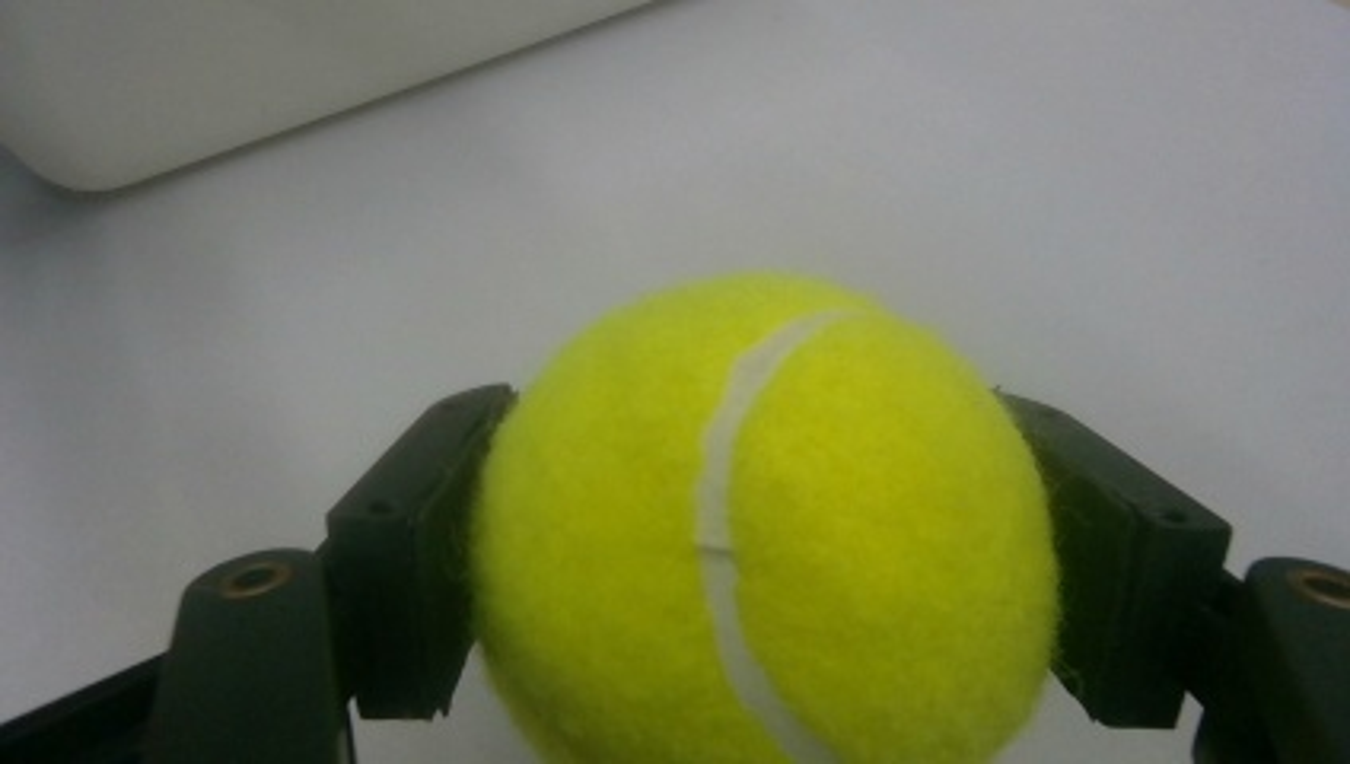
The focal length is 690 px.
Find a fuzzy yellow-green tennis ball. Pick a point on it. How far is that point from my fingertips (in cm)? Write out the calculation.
Where the fingertips would meet: pixel (728, 421), depth ≈ 11.2 cm
Fuzzy yellow-green tennis ball: pixel (765, 555), depth ≈ 6.1 cm
Ahead = object depth - fingertip depth = 6.1 - 11.2 = -5.1 cm
Right of the fingertips ≈ -0.1 cm
Down from the fingertips ≈ 0.9 cm
Straight-line distance = √(ahead² + right² + down²) = √((-5.1)² + (-0.1)² + 0.9²) = 5.2 cm
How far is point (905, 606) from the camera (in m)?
0.06
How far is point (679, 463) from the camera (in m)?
0.06
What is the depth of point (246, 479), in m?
0.16
